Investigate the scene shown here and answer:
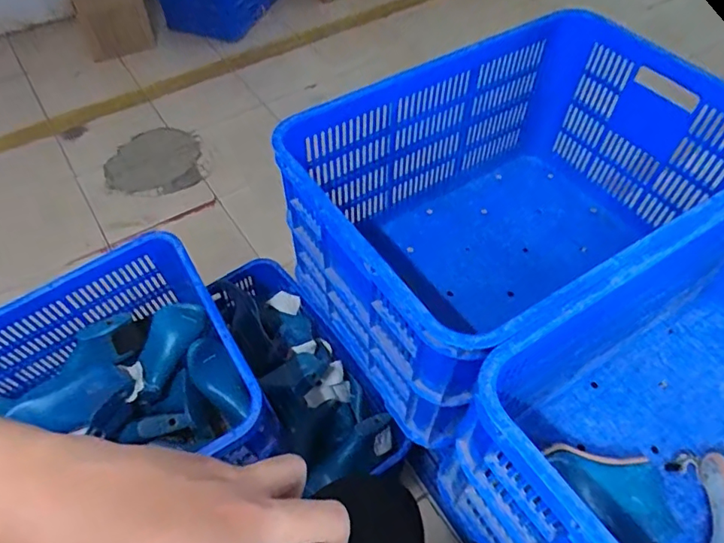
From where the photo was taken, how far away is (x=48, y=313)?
0.934 metres

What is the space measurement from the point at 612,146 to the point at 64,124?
2.239 meters

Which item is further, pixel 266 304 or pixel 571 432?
pixel 266 304

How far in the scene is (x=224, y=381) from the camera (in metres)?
0.956

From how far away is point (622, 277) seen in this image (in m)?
0.564

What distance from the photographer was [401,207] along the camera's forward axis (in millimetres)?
1014

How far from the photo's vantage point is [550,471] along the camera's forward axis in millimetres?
439

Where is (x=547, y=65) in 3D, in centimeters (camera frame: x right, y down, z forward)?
(33.6, -37.6, 95.8)

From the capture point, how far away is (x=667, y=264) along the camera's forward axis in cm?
61.0

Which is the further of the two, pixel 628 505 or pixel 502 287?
pixel 502 287

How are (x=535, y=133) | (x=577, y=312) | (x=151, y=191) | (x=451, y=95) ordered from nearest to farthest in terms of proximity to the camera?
(x=577, y=312) < (x=451, y=95) < (x=535, y=133) < (x=151, y=191)

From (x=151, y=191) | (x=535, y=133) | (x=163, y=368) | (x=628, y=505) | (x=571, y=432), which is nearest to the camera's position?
(x=628, y=505)

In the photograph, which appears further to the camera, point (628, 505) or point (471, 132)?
point (471, 132)

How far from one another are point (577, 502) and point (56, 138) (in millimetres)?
2443

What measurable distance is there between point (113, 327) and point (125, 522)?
0.887m

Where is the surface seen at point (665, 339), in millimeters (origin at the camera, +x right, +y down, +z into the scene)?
(495, 110, 875)

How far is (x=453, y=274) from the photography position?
3.113 feet

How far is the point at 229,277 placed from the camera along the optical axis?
4.419 ft

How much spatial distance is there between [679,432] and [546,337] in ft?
1.404

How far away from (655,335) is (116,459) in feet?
2.838

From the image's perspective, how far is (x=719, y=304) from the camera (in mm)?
901

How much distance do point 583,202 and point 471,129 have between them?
0.286 metres

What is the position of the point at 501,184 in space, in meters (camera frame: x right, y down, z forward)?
(0.286, -0.180, 1.084)
